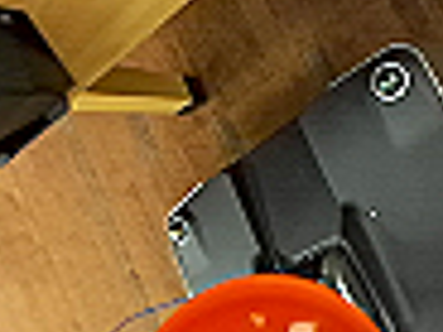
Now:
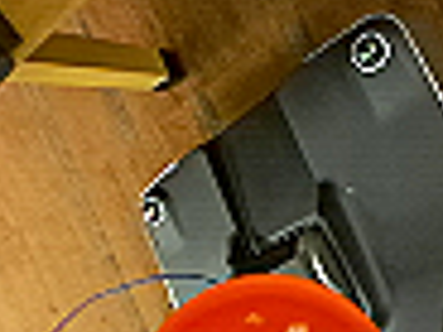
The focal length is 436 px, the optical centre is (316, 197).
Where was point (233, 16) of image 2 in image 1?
[254, 43]
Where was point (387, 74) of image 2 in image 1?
[407, 103]
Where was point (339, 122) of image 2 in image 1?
[361, 148]
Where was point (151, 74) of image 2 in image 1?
[175, 98]
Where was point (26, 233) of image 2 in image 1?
[51, 250]
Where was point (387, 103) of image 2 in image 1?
[407, 130]
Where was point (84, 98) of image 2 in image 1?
[109, 121]
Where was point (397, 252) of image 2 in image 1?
[419, 274]
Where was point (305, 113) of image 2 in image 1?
[328, 138]
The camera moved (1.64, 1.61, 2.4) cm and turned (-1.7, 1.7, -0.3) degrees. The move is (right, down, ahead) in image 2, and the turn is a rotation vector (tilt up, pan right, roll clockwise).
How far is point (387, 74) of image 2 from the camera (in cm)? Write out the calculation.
Match in image 1: (407, 103)
Lens distortion: small
Corrected for the turn = (407, 103) rotated by (1.7, -1.7, 0.3) degrees = (395, 90)
Parallax in y = 90 − 74 = 16 px
Pixels from centre = 90 − 197 = -107 px
Depth = (focal length × move down − pixels from centre × move ahead) / parallax = (436 × 1.61 − (-107) × 2.4) / 16 = (701.96 − (-256.8)) / 16 = 958.76 / 16 = 59.9 cm
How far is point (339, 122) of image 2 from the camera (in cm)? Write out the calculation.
Match in image 1: (361, 148)
Lens distortion: small
Corrected for the turn = (361, 148) rotated by (1.7, -1.7, 0.3) degrees = (348, 135)
Parallax in y = 135 − 122 = 13 px
Pixels from centre = 135 − 197 = -62 px
Depth = (focal length × move down − pixels from centre × move ahead) / parallax = (436 × 1.61 − (-62) × 2.4) / 13 = (701.96 − (-148.8)) / 13 = 850.76 / 13 = 65.4 cm
